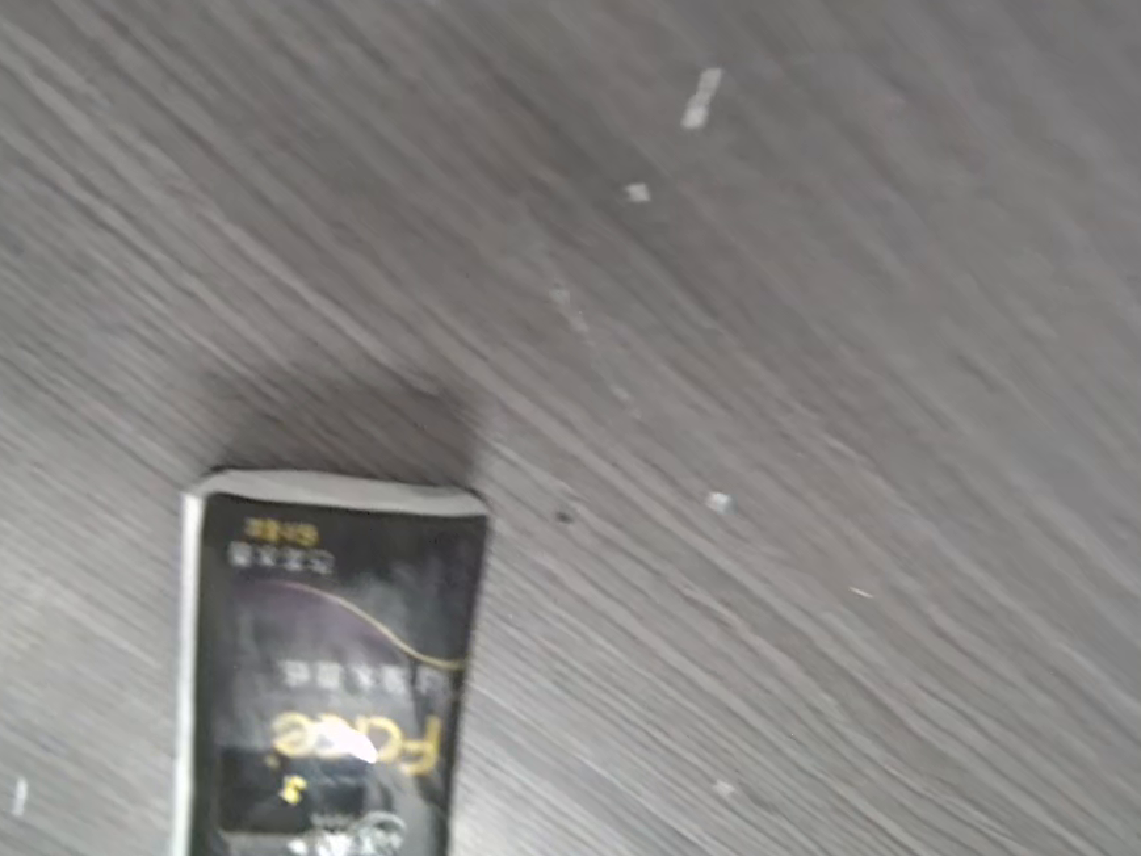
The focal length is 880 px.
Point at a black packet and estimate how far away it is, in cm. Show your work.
Pixel: (332, 684)
Edges: (178, 672), (465, 685)
Span in pixels = sqrt((465 - 178)^2 + (685 - 672)^2) = 287 px
Real span: about 4.5 cm
Distance from the camera = focal length * real span / span in pixels = 880 * 4.5 / 287 = 13.8 cm
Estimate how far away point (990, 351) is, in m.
0.167
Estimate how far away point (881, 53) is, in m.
0.152
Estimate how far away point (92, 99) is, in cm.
13.4
